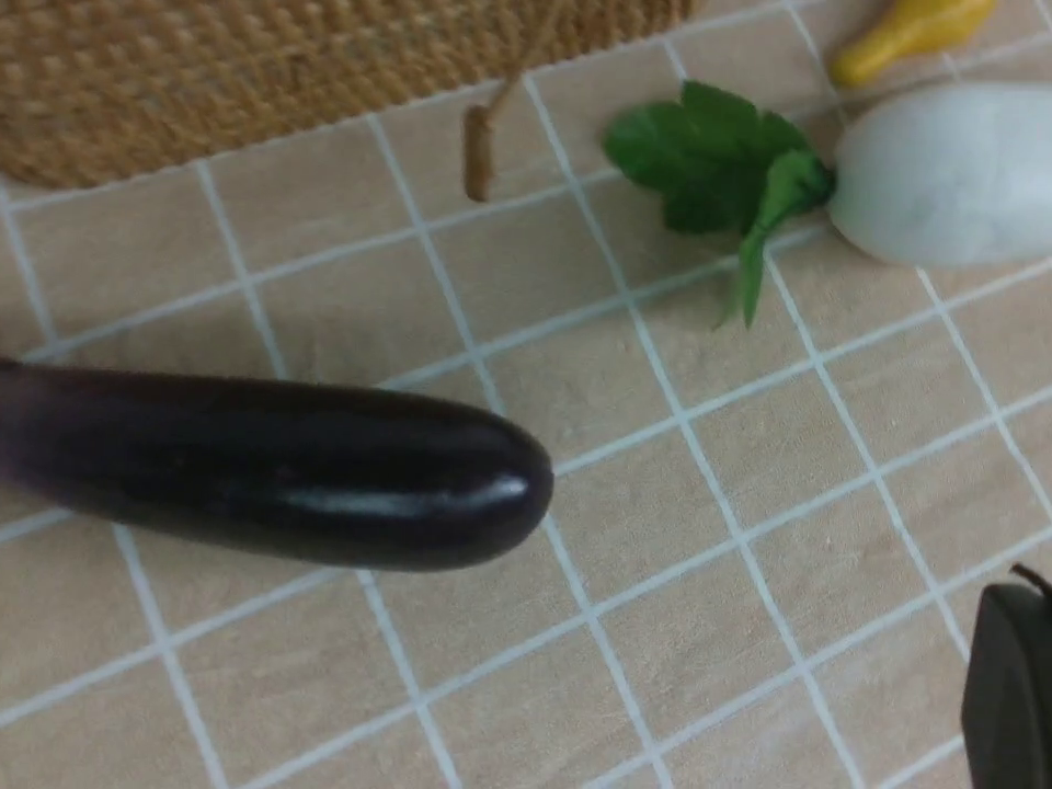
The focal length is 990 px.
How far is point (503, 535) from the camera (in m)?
0.227
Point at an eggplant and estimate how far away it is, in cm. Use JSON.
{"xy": [258, 470], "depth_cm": 21.1}
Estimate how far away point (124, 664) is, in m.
0.240
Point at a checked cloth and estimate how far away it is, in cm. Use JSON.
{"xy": [717, 615], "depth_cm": 27.6}
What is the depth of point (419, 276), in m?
0.282
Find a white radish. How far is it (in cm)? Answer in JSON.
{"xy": [1007, 171], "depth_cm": 27.7}
